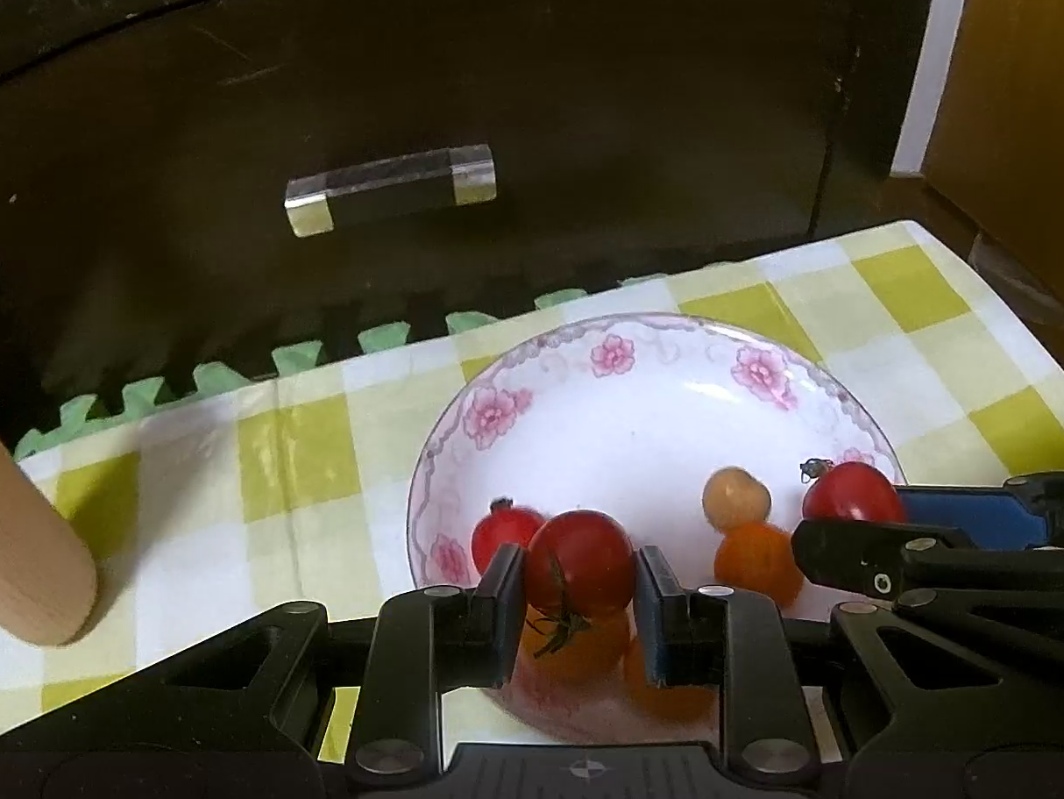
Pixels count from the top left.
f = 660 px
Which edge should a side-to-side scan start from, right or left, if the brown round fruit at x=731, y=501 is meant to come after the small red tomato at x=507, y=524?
left
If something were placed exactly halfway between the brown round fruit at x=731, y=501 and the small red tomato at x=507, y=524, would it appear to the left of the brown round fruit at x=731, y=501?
yes
